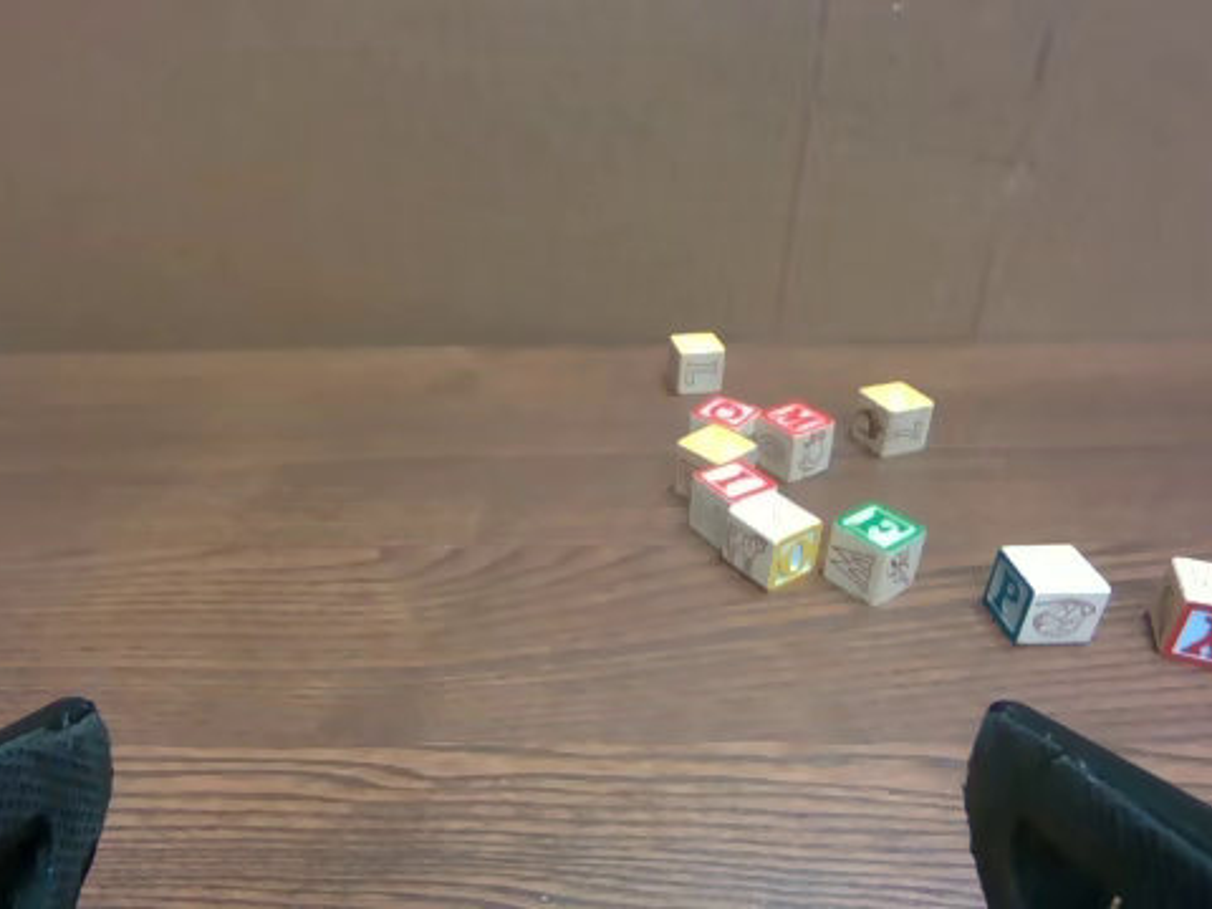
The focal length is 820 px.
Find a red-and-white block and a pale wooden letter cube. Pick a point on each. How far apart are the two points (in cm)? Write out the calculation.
Red-and-white block: at (791, 427), depth ≈ 43.5 cm
Pale wooden letter cube: at (892, 407), depth ≈ 45.4 cm
Gap in the image plane ≈ 6.4 cm
Depth gap = 45.4 − 43.5 = 1.9 cm
Straight-line distance = √(gap in the image plane² + depth gap²) = √(6.4² + 1.9²) = 6.7 cm
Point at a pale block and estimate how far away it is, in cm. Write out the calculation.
Position in the image: (773, 531)
Edge pixels: (727, 513), (813, 567)
Size in the image = √((813 − 727)² + (567 − 513)²) = 102 px
Actual size ≈ 4.5 cm
Depth = focal length × actual size / size in the image = 820 × 4.5 / 102 = 36.2 cm
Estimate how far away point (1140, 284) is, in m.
0.585
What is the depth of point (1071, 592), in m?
0.321
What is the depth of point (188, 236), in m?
0.611
